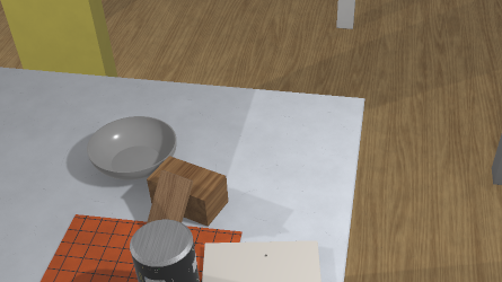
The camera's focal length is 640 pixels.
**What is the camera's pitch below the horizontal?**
39 deg

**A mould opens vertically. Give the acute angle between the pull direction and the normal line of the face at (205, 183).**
0 deg

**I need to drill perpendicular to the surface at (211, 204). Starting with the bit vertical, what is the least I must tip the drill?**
90 deg

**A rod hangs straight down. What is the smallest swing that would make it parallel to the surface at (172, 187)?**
39 deg

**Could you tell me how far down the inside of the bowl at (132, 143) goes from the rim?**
1.5 in

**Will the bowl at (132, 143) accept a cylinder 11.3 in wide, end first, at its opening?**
No

